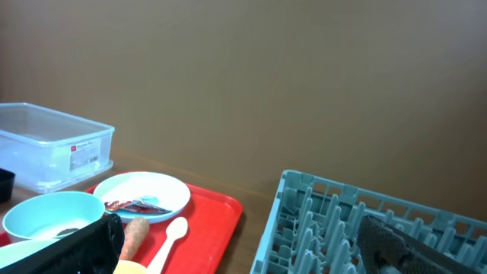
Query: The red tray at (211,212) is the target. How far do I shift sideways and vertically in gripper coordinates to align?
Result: 2.5 in to the left / 11.4 in down
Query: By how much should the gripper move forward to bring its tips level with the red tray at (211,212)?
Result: 13.1 in
